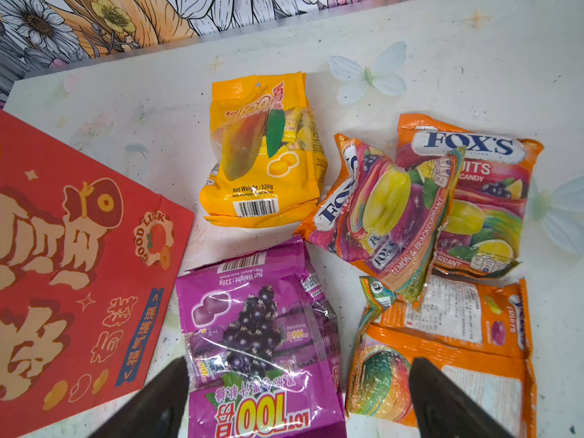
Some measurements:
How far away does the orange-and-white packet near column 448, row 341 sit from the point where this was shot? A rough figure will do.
8in
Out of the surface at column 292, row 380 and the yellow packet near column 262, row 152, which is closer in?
The surface at column 292, row 380
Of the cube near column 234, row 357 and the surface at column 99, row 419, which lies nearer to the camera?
No cube in view
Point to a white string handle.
No white string handle in view
